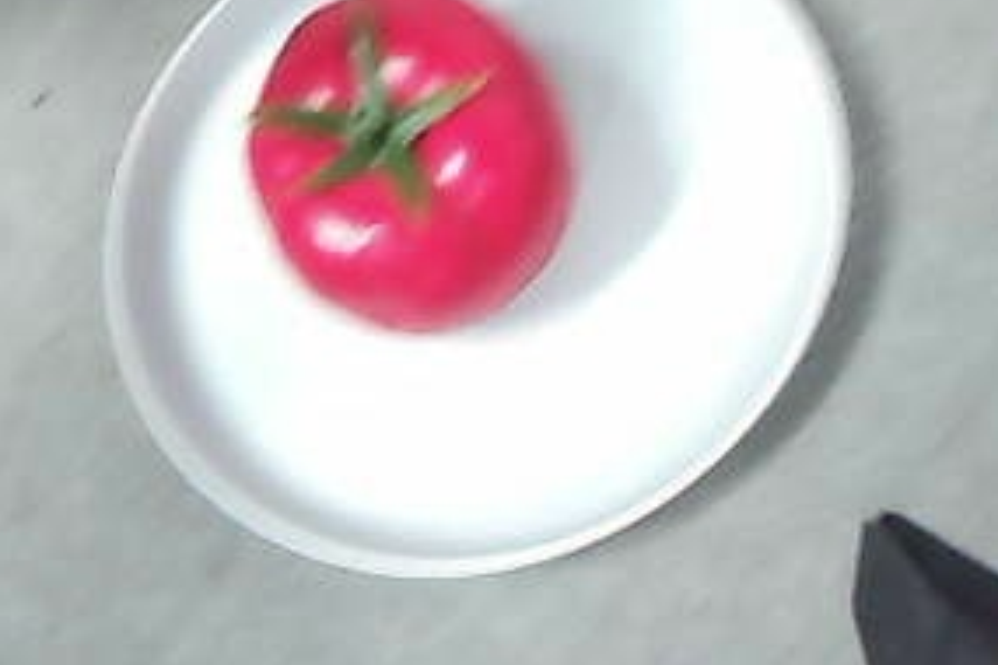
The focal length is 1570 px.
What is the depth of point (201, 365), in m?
0.405
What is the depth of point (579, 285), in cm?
38.5
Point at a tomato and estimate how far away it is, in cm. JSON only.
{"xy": [407, 155], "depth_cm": 34.3}
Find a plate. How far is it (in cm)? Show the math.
Location: (670, 306)
Endpoints: (142, 419), (813, 27)
Apparent size = √((813 − 142)² + (419 − 27)²) = 777 px
Actual size ≈ 18.9 cm
Depth = focal length × actual size ÷ apparent size = 1570 × 18.9 ÷ 777 = 38.2 cm
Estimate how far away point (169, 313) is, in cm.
41.1
